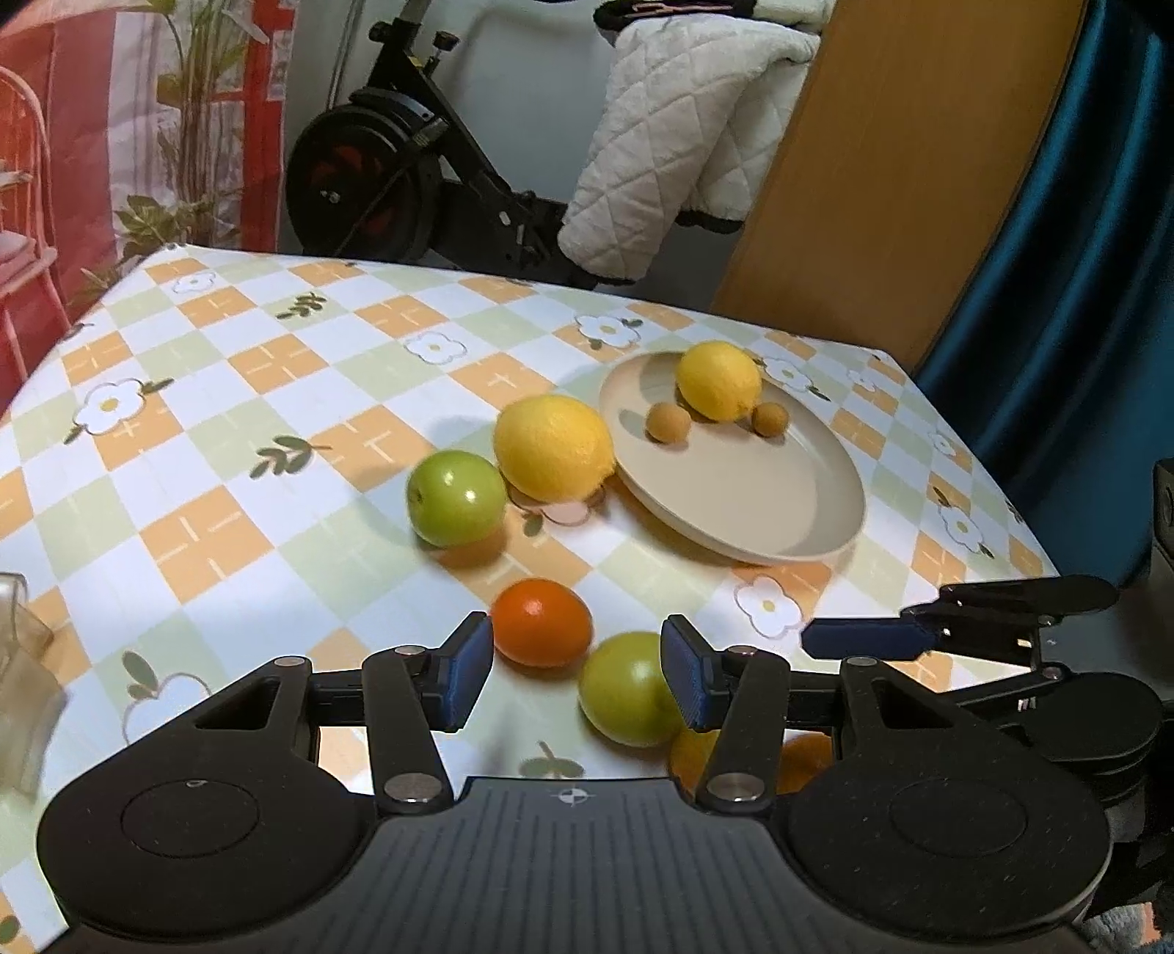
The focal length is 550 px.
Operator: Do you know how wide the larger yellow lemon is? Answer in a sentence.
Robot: My estimate is 0.059 m.
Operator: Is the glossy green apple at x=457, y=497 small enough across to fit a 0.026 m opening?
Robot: no
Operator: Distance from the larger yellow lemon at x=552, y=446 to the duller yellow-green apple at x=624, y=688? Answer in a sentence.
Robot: My estimate is 0.121 m.
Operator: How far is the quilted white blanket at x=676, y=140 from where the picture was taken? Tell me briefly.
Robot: 0.672 m or so.
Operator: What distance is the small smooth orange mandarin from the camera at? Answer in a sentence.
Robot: Its depth is about 0.209 m.
